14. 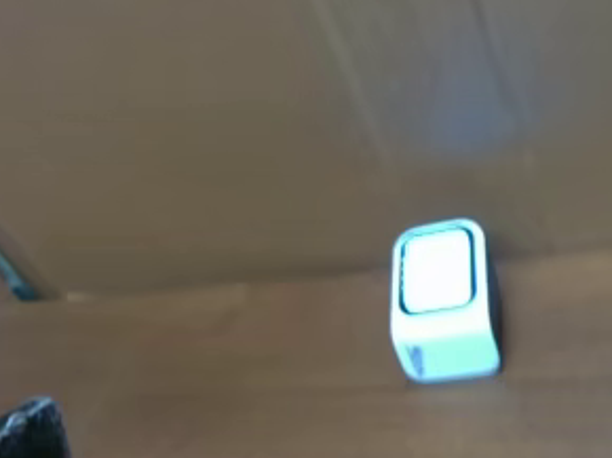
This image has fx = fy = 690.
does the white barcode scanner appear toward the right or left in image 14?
right
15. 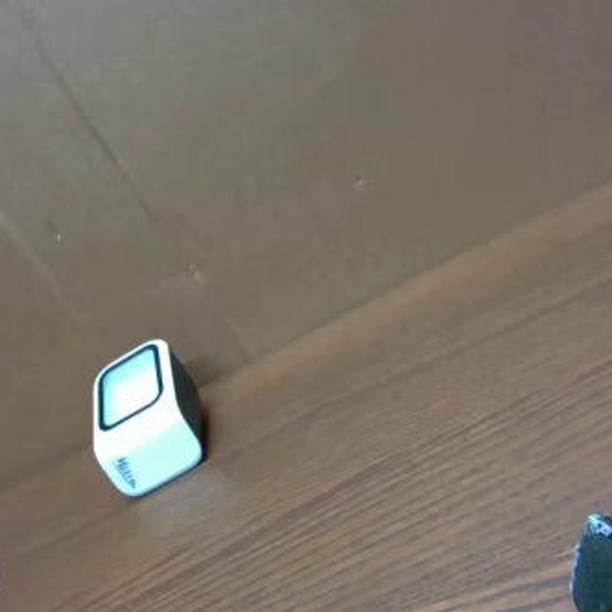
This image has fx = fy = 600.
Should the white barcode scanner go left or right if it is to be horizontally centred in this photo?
right
